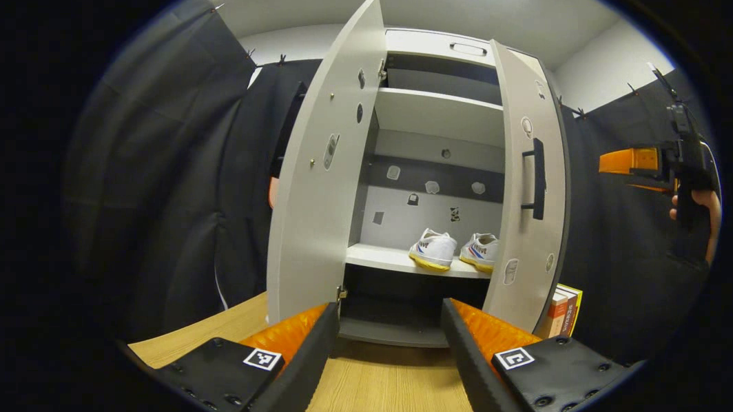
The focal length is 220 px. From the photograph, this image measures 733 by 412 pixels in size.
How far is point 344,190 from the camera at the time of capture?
0.393 meters

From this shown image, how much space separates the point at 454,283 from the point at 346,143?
0.610m

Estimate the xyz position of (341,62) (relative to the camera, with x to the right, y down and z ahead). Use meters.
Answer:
(-0.042, -0.229, 0.248)

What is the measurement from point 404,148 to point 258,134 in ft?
2.482

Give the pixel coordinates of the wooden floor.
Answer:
(384,393)

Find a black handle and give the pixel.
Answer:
[537,178]

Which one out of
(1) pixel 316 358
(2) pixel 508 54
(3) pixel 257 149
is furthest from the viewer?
(3) pixel 257 149

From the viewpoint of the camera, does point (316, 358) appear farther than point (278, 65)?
No

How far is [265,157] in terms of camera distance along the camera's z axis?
98.9 centimetres

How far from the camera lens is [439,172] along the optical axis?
0.722m

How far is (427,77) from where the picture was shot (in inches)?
24.36

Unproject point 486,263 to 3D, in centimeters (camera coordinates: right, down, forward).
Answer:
(24.9, 13.9, 39.8)

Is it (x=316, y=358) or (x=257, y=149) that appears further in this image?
(x=257, y=149)

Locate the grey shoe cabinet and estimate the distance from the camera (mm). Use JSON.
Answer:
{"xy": [432, 114], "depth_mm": 591}

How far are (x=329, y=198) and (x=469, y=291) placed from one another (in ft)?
2.062

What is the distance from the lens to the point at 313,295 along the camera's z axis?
0.291 meters

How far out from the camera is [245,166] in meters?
0.956

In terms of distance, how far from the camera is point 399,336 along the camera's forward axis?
457 millimetres

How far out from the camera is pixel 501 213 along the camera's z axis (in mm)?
671

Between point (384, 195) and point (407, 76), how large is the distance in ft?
1.604
